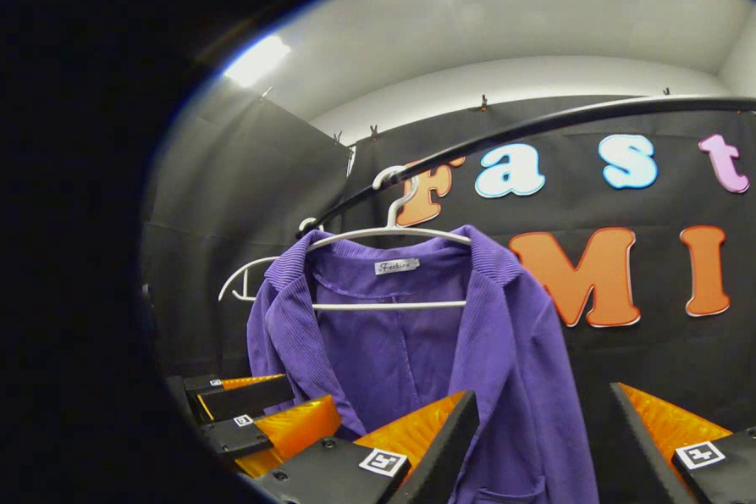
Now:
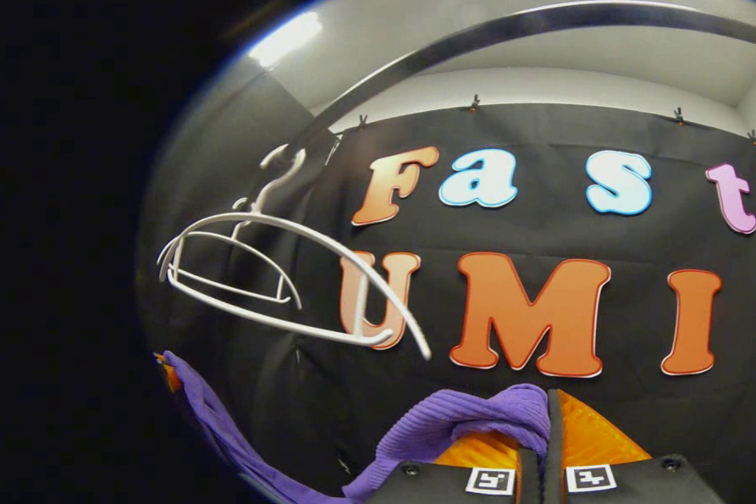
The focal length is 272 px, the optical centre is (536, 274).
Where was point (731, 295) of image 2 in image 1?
[734, 244]
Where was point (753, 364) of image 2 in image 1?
out of view
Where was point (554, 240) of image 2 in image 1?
[584, 215]
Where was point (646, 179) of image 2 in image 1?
[650, 155]
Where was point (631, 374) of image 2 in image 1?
[663, 318]
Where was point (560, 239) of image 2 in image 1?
[588, 214]
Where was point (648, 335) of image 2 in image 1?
[672, 284]
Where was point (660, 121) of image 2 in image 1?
[653, 103]
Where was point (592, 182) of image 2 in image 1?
[606, 164]
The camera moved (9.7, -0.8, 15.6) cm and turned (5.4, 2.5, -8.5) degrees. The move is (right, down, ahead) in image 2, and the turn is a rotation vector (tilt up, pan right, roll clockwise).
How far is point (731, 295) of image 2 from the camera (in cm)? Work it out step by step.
Same point in image 1: (734, 244)
Lens distortion: too large to triangulate
Depth: about 66.5 cm
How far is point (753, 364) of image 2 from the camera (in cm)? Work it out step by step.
Same point in image 1: out of view, so can't triangulate
Depth: about 61.0 cm
